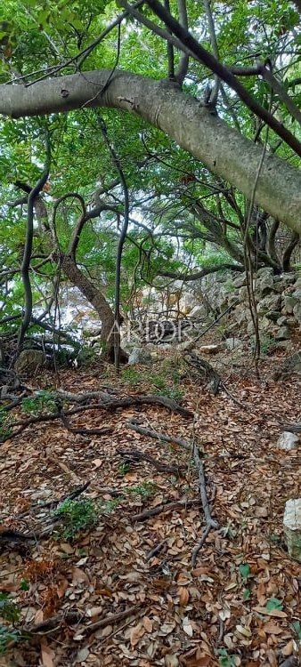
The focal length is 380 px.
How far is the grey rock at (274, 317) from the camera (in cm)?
605.9
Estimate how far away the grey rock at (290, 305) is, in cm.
601.6
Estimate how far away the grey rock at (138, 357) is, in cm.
535.9
